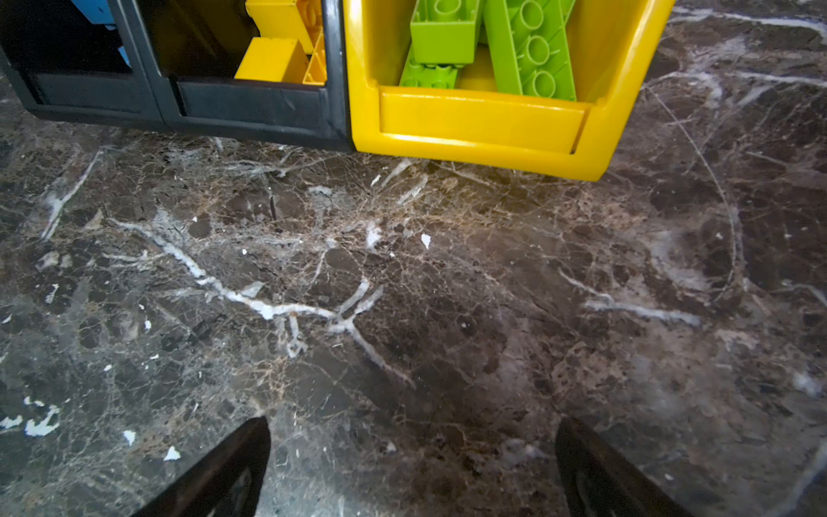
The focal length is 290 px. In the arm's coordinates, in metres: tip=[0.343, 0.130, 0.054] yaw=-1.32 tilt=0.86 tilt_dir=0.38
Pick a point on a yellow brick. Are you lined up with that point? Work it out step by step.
Yellow brick: pixel (274, 60)
Spot straight below the gripper: (421, 421)
Error right in the picture ~ -0.078 m
Error up in the picture ~ 0.182 m
Picture right, in the arm's axes = (cos(yaw), sin(yaw)) = (cos(-1.32), sin(-1.32)) = (0.248, -0.969)
Picture up, in the arm's axes = (-sin(yaw), cos(yaw)) = (0.969, 0.248)
Move = error right * picture right + error up * picture up = -0.078 * (0.248, -0.969) + 0.182 * (0.969, 0.248) = (0.157, 0.121) m
New position = tip + move = (0.343, 0.130) + (0.157, 0.121) = (0.500, 0.251) m
Distance to move = sqrt(0.157**2 + 0.121**2) = 0.198 m
Lined up (within 0.02 m)? 0.198 >= 0.02, so no
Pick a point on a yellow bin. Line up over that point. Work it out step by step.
Yellow bin: pixel (552, 137)
Spot straight below the gripper: (421, 421)
Error right in the picture ~ 0.065 m
Error up in the picture ~ 0.107 m
Picture right, in the arm's axes = (cos(yaw), sin(yaw)) = (cos(-1.32), sin(-1.32)) = (0.248, -0.969)
Picture up, in the arm's axes = (-sin(yaw), cos(yaw)) = (0.969, 0.248)
Move = error right * picture right + error up * picture up = 0.065 * (0.248, -0.969) + 0.107 * (0.969, 0.248) = (0.120, -0.036) m
New position = tip + move = (0.343, 0.130) + (0.120, -0.036) = (0.463, 0.094) m
Distance to move = sqrt(0.120**2 + (-0.036)**2) = 0.125 m
Already lined up (within 0.02 m)? 0.125 >= 0.02, so no
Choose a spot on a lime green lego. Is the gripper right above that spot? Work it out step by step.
Lime green lego: pixel (523, 24)
Spot straight below the gripper: (421, 421)
Error right in the picture ~ 0.059 m
Error up in the picture ~ 0.167 m
Picture right, in the arm's axes = (cos(yaw), sin(yaw)) = (cos(-1.32), sin(-1.32)) = (0.248, -0.969)
Picture up, in the arm's axes = (-sin(yaw), cos(yaw)) = (0.969, 0.248)
Move = error right * picture right + error up * picture up = 0.059 * (0.248, -0.969) + 0.167 * (0.969, 0.248) = (0.176, -0.016) m
New position = tip + move = (0.343, 0.130) + (0.176, -0.016) = (0.519, 0.114) m
Distance to move = sqrt(0.176**2 + (-0.016)**2) = 0.177 m
Lined up (within 0.02 m)? 0.177 >= 0.02, so no
